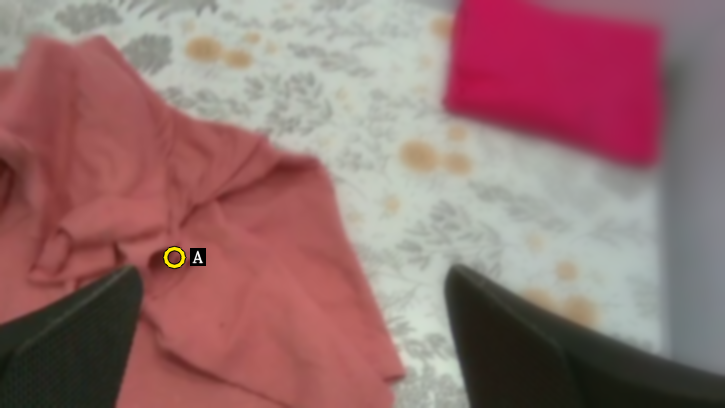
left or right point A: left
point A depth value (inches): 17.1
